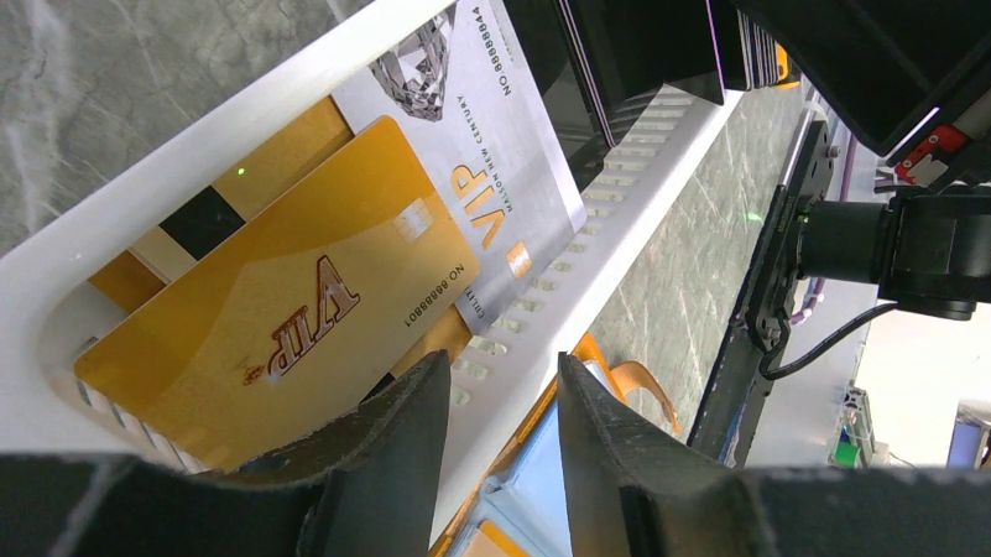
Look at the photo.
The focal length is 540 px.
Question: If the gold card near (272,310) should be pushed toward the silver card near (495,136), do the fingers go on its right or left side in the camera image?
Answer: left

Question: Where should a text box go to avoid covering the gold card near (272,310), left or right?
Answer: right

